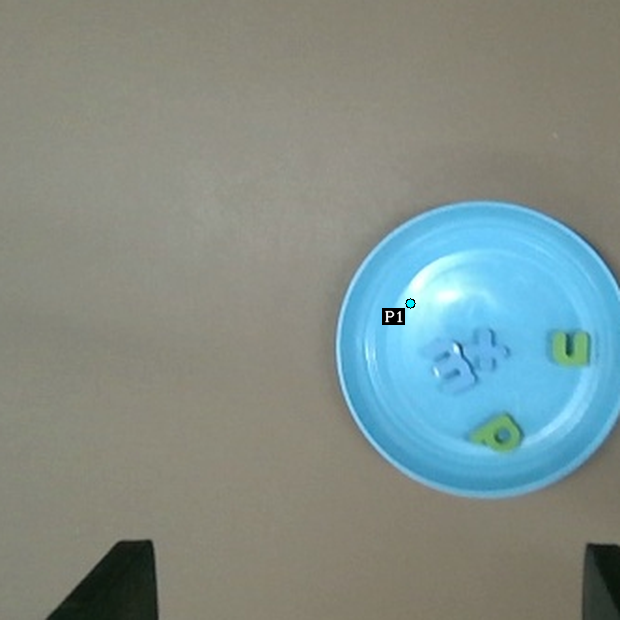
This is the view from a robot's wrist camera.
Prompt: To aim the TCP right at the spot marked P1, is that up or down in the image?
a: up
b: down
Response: a: up

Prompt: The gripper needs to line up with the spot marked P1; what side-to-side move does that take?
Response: 0.6 centimetres right

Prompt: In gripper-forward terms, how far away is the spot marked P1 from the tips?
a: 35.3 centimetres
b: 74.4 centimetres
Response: a: 35.3 centimetres

